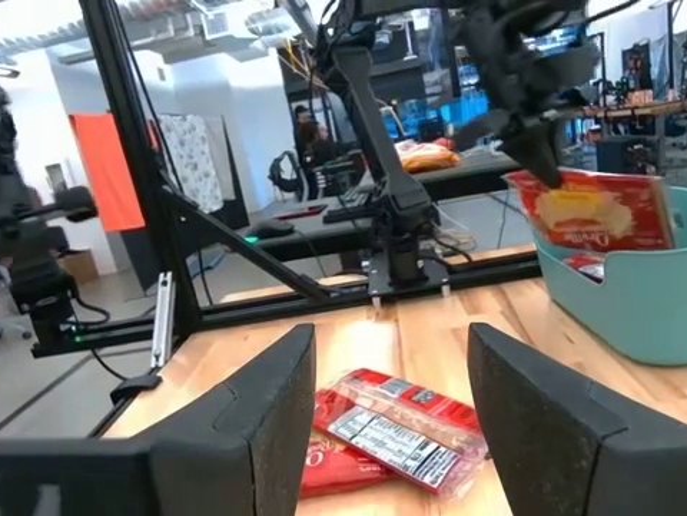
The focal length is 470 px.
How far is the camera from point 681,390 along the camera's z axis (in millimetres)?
382

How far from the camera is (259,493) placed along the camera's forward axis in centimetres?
6.2

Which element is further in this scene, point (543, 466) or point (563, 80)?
point (563, 80)

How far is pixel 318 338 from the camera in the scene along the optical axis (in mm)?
630

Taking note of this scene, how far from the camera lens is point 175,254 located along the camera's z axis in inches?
28.33

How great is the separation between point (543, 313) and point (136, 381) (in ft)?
1.721

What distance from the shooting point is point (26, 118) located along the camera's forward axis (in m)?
4.395

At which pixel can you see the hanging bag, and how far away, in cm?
(591, 208), 48.7 cm

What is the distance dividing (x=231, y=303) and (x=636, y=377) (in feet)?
1.985

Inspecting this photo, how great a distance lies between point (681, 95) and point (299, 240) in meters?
3.977

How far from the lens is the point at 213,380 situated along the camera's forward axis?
1.884 feet

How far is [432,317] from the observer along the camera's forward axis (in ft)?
2.047

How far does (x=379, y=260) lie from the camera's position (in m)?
0.825

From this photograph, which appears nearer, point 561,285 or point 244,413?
point 244,413

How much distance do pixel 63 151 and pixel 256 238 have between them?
438.6 centimetres

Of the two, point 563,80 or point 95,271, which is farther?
point 95,271

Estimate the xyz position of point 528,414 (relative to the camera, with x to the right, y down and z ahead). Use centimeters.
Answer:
(3.1, 2.6, 7.6)

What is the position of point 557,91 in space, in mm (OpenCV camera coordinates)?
(213, -166, 455)
